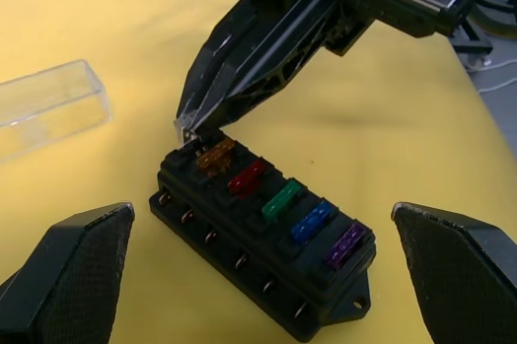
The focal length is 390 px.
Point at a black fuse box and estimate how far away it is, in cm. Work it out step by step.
Position in the image: (243, 215)
Opposite edges: (179, 149), (365, 312)
Span in the image = √((365 - 179)² + (312 - 149)²) = 247 px
True span ≈ 10.5 cm
Distance = focal length · true span / span in the image = 390 · 10.5 / 247 = 16.6 cm
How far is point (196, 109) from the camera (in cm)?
15.9
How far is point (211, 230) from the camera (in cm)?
17.3
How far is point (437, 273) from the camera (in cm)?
8.2
